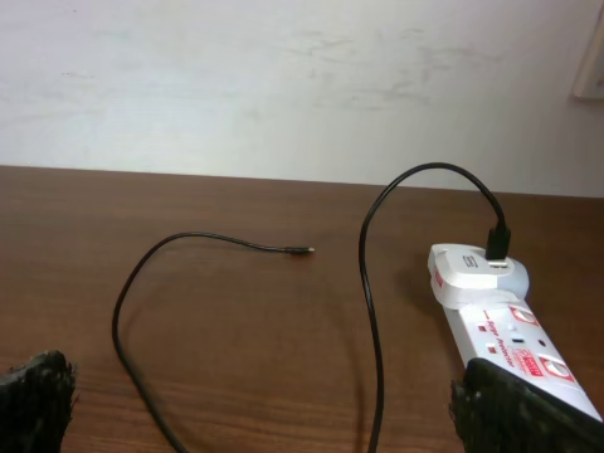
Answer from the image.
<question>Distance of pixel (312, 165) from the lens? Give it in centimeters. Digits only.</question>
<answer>62.6</answer>
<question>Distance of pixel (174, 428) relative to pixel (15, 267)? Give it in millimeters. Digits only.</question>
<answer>270</answer>
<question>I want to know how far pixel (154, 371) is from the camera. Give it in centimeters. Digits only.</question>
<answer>30.3</answer>
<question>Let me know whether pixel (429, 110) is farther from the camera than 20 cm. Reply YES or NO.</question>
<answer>YES</answer>
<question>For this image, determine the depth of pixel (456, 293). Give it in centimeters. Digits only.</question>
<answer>35.2</answer>
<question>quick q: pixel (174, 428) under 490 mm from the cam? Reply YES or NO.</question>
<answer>YES</answer>
